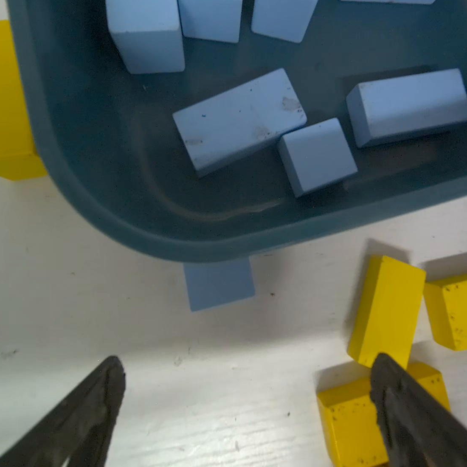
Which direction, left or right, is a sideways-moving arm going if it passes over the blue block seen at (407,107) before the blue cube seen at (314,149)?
Left.
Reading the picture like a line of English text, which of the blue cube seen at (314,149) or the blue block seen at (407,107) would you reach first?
The blue cube.
